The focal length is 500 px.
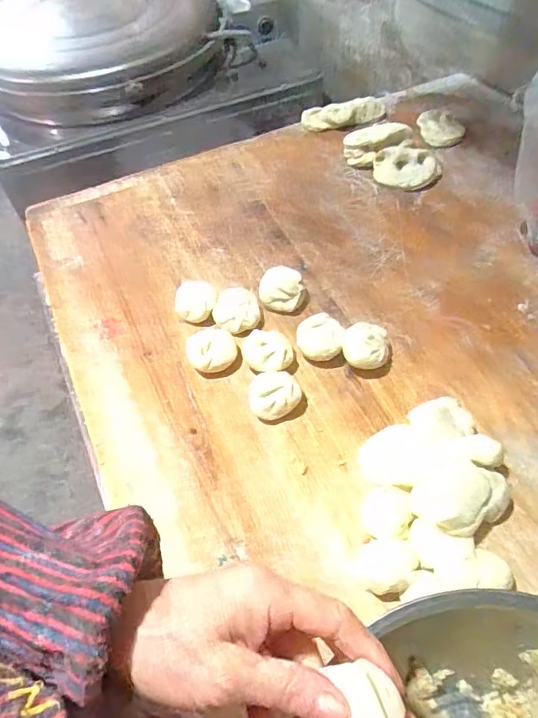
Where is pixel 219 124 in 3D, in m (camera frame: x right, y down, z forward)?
(-0.119, -0.569, 1.219)

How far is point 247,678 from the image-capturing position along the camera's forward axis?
213 mm

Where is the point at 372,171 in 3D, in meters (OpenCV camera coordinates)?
(0.150, -0.272, 0.728)

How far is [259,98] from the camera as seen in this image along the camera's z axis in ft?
3.93

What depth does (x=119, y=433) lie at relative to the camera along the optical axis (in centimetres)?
50.6

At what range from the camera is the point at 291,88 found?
1212mm

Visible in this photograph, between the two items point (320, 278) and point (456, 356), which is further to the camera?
point (320, 278)

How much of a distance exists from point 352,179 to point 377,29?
0.57m

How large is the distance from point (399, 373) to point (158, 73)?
0.92 meters

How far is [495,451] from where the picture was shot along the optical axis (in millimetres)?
430

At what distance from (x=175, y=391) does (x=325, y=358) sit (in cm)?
16.4

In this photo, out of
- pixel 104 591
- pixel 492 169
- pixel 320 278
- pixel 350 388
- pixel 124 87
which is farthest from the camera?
pixel 124 87

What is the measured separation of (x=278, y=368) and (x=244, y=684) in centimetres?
33.2

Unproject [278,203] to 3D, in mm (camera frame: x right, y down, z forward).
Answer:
(14, -220, 711)

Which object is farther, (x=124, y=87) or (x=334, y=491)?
(x=124, y=87)

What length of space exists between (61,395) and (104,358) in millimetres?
1111

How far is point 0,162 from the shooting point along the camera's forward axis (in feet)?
3.70

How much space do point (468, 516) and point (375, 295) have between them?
0.28 metres

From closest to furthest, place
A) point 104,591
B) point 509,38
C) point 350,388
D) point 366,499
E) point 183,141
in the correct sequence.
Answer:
point 104,591
point 366,499
point 350,388
point 509,38
point 183,141

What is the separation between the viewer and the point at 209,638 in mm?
215

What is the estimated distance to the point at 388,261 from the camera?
0.63 meters

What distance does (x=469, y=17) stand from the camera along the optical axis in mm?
877

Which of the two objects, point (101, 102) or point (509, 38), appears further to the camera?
point (101, 102)
